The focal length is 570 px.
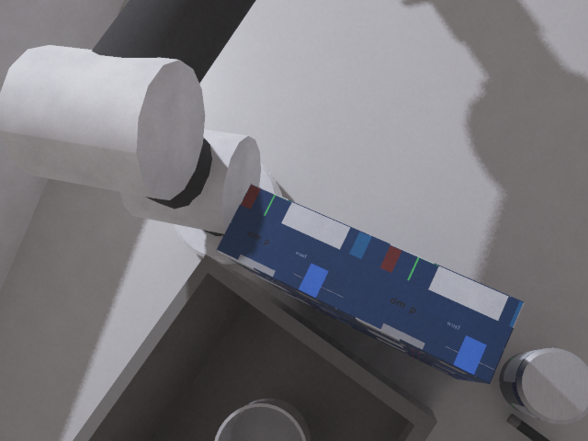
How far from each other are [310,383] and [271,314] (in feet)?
0.587

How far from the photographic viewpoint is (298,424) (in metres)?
0.521

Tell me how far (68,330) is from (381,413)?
1.380ft

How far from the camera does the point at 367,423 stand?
2.108ft

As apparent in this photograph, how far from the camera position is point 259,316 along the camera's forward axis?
70.0 centimetres

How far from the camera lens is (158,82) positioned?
1.311 ft

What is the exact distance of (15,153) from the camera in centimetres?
42.8

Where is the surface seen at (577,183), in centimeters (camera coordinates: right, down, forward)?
(33.1, -4.4, 66.6)

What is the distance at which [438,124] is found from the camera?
0.719 m

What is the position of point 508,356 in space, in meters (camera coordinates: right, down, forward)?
(0.239, 0.151, 0.634)

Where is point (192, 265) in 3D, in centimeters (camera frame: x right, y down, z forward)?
(-13.3, 5.9, 73.8)

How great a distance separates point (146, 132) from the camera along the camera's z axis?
0.396 meters

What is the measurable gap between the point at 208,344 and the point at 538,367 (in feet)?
1.171

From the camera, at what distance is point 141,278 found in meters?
0.748

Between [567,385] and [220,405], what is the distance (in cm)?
38.3

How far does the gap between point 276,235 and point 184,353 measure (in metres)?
0.268

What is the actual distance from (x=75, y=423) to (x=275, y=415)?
28.7 centimetres

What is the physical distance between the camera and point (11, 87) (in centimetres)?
41.2
